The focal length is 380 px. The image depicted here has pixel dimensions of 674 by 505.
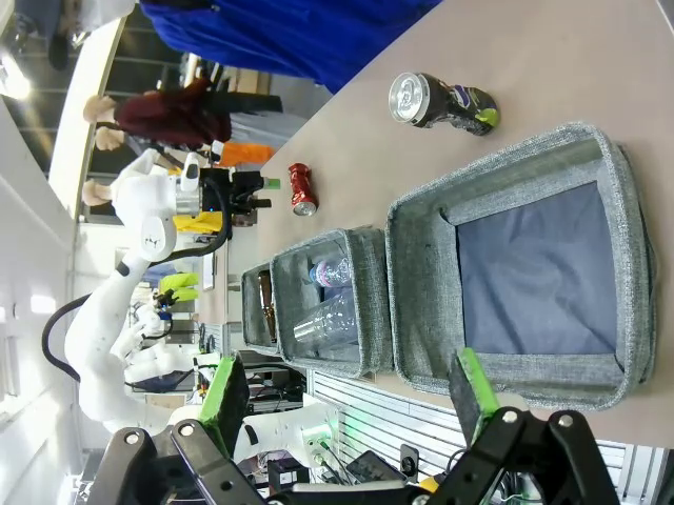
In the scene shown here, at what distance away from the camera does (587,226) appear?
0.30 meters

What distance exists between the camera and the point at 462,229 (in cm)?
45.2

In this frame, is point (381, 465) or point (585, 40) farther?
point (381, 465)

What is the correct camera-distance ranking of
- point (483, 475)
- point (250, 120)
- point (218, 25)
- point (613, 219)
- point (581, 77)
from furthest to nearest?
point (250, 120) → point (218, 25) → point (581, 77) → point (613, 219) → point (483, 475)

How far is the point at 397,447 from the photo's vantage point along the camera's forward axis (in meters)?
0.77

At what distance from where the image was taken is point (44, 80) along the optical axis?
3.43m

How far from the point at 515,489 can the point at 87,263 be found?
6006mm

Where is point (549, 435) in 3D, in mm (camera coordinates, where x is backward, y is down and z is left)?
(-91, 51, -61)

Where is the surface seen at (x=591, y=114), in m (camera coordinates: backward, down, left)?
(-0.299, -0.145, -0.251)

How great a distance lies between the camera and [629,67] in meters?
0.25

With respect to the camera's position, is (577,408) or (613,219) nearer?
(577,408)

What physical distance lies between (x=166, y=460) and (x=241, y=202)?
73.4 cm

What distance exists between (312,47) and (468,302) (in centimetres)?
57.8

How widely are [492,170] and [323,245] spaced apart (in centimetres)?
35.9

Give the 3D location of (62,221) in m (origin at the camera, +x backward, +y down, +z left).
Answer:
(-4.136, -0.524, 3.666)

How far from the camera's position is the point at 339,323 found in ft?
1.98

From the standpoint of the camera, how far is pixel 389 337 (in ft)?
1.74

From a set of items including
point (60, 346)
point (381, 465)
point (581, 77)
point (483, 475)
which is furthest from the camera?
point (60, 346)

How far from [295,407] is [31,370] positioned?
2.71 meters

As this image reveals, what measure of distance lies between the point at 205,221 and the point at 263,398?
1301mm

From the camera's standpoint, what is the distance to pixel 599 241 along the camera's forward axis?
292 millimetres

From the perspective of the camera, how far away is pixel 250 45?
67.3 centimetres

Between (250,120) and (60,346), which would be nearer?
(250,120)
